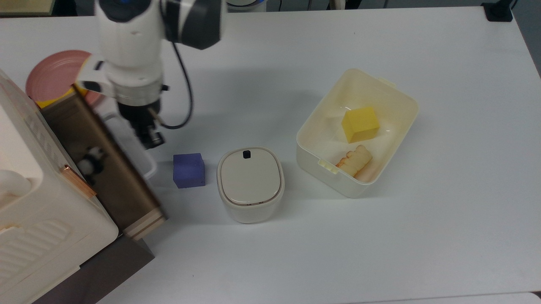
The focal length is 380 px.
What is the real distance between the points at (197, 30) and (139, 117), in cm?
18.4
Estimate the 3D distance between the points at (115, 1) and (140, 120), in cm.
22.2
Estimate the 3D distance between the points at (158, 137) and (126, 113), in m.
0.082
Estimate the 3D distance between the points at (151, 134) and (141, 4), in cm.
25.8
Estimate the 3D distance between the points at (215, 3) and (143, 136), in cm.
29.9
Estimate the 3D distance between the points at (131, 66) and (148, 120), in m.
0.147
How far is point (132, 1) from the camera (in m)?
0.484
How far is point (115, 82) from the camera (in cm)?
57.0
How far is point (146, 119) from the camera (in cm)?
65.6
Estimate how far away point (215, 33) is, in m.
0.589
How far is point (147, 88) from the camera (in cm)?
58.2
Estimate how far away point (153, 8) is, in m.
0.498
